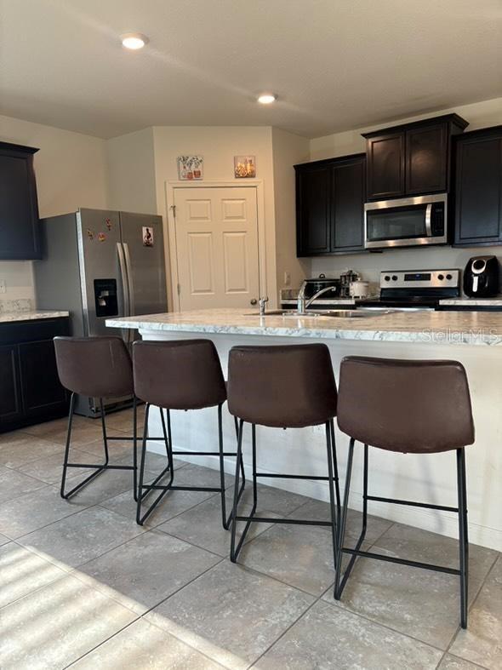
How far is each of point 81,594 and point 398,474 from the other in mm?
1451

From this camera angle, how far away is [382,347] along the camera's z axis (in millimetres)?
2219

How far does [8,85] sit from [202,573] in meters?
3.67

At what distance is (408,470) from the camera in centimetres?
223

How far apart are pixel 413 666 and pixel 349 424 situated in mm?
753

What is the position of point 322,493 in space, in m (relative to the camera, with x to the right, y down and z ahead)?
(0.38, 0.84, 2.54)

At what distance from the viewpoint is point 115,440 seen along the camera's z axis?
3.60 metres

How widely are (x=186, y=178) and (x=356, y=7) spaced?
2.43m

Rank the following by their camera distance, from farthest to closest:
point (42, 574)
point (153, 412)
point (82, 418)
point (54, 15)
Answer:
point (82, 418) → point (153, 412) → point (54, 15) → point (42, 574)

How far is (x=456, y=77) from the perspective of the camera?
12.2 ft

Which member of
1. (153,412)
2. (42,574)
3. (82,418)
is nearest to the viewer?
(42,574)

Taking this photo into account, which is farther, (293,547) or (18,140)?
(18,140)

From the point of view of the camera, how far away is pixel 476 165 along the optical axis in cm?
408

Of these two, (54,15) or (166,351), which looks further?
(54,15)

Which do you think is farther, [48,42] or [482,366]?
[48,42]

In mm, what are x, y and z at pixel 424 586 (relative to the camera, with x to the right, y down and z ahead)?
(666, 965, 1847)

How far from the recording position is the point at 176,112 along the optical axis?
4.34 meters

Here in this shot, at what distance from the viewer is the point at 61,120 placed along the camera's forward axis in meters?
4.46

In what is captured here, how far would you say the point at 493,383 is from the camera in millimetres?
1978

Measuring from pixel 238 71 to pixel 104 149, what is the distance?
7.22ft

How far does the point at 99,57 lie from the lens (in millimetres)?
3207

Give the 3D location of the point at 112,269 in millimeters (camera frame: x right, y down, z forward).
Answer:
(-1223, -580, 4250)

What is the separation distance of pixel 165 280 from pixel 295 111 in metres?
1.99
